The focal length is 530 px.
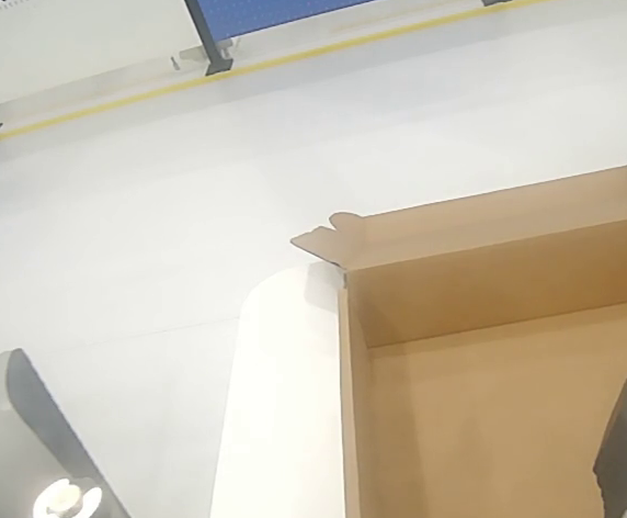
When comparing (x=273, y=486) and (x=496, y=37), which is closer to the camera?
(x=273, y=486)

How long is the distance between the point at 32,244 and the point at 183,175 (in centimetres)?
66.5

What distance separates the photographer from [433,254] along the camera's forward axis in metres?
0.38

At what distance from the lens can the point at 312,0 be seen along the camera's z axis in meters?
2.92

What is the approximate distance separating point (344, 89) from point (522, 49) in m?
0.80

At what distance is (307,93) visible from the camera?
261.1 cm

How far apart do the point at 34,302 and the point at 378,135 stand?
140.6 cm

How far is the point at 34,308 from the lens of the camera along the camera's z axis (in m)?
1.89

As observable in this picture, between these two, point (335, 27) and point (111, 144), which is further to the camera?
point (335, 27)

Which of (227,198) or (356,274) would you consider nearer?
(356,274)

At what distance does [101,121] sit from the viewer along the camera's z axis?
3.03 meters

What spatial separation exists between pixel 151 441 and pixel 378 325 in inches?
43.97

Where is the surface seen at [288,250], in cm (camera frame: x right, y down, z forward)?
(-7.8, -2.4, 176.4)

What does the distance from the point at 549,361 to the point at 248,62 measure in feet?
9.97

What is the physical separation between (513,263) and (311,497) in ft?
0.71

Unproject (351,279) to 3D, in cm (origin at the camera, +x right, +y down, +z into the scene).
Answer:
(2.8, 1.5, 38.8)

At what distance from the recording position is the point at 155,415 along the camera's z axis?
138.8 centimetres

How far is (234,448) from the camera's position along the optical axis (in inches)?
14.63

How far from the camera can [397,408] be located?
14.09 inches

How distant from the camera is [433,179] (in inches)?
71.88

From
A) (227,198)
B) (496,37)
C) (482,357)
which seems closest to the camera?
(482,357)

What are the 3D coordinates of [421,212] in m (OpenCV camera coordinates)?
(0.126, -0.054, 0.622)

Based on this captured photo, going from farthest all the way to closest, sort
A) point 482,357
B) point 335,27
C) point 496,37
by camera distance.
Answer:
point 335,27, point 496,37, point 482,357
